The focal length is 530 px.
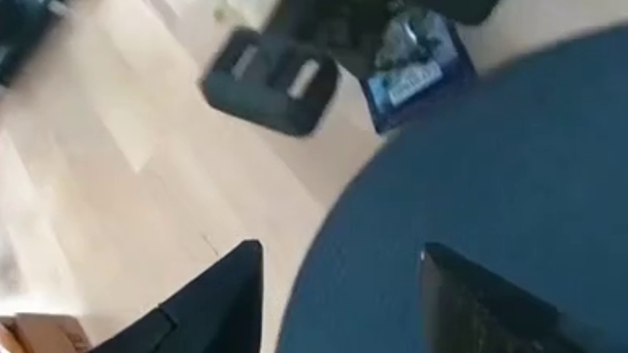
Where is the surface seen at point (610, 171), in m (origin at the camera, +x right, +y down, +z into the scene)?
(0.134, -0.002, 0.243)

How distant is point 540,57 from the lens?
0.274 metres

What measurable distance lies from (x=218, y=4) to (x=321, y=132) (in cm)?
15.3

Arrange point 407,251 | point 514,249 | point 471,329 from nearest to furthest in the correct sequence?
point 471,329 < point 514,249 < point 407,251

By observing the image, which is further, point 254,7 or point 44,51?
point 44,51

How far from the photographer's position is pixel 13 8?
0.509 meters

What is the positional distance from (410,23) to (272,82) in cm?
12.9

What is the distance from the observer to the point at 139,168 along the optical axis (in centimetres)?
40.0

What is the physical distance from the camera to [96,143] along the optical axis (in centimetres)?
43.4

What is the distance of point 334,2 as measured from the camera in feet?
0.764

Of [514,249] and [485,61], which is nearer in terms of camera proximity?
[514,249]

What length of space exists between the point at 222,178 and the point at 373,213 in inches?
4.56

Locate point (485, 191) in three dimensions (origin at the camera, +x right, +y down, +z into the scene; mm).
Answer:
(86, 7, 268)

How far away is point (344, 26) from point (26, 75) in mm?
415

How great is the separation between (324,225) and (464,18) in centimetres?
13.8

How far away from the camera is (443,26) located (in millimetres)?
299

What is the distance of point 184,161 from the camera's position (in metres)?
0.378

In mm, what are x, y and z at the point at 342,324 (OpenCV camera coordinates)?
(15, 80, 284)

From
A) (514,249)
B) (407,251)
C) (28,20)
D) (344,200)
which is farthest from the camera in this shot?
(28,20)

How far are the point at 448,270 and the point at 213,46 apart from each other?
341 mm

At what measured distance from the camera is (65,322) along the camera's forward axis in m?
0.372

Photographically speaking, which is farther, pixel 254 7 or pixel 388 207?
pixel 254 7

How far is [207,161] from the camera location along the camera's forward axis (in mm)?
368
